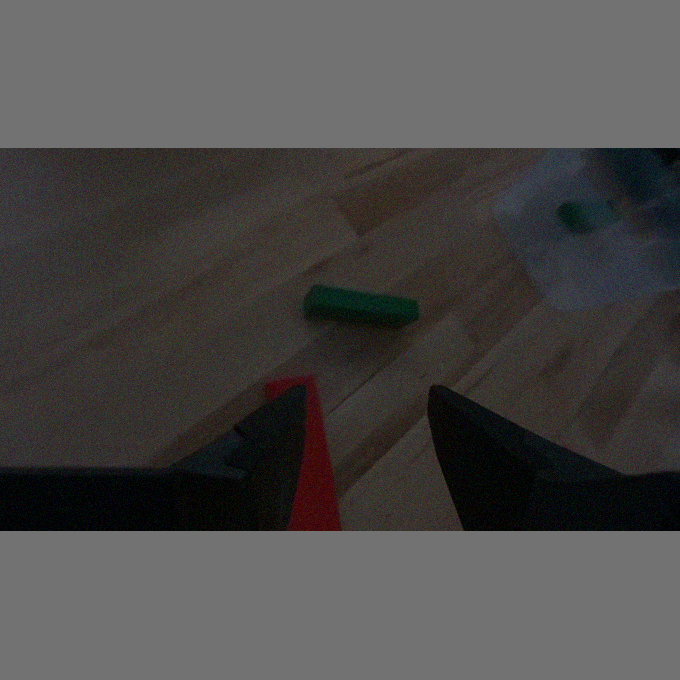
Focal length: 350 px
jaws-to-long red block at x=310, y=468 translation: Left by 28 millimetres, down by 78 millimetres, forward by 62 millimetres
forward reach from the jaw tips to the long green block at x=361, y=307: 114 millimetres
